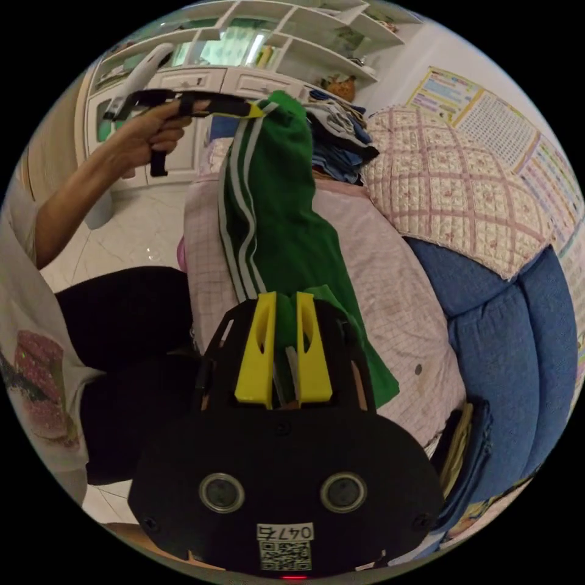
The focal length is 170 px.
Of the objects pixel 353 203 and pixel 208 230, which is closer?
pixel 208 230

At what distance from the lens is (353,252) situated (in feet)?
1.760

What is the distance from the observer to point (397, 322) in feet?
1.508

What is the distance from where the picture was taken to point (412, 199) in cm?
59.9

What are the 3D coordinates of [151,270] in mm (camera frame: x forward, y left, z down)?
(274, 295, -54)

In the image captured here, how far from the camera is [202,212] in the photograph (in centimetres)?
41.7

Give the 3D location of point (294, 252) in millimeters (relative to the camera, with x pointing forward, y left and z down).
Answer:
(407, 0, -109)

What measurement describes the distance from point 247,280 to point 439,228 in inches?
30.41

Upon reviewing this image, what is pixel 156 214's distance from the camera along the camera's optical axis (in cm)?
121.9

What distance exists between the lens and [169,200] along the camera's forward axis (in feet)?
4.325

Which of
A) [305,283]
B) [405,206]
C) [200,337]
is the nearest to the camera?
[200,337]

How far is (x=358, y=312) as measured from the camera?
0.392 m

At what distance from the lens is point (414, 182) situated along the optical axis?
0.575m

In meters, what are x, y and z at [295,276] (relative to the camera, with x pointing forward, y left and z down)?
(0.375, -0.001, -0.045)

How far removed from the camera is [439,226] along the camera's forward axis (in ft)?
1.726

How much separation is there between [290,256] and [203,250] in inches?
8.34

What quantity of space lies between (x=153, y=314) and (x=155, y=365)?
0.093 meters

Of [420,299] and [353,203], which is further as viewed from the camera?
[353,203]

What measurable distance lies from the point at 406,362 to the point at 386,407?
0.483 feet

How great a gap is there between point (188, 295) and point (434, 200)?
0.958 meters

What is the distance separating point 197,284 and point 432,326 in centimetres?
77.9

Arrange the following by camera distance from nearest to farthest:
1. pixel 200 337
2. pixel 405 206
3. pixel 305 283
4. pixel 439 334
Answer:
pixel 200 337 → pixel 305 283 → pixel 439 334 → pixel 405 206

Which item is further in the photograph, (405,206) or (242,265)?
(405,206)
